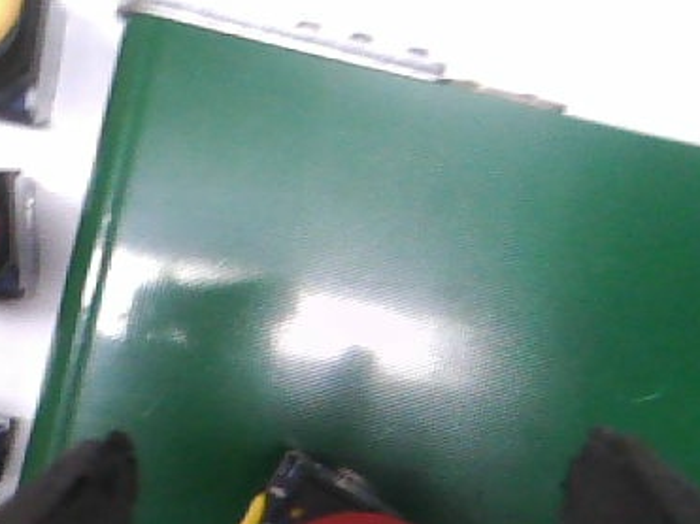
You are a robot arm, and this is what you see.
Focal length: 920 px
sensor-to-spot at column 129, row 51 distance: 22.0 cm
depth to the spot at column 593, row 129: 23.2 cm
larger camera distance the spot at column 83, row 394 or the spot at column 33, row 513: the spot at column 83, row 394
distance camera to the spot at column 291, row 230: 22.2 cm
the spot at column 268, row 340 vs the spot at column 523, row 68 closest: the spot at column 268, row 340
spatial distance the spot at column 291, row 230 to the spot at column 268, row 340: 2.7 cm
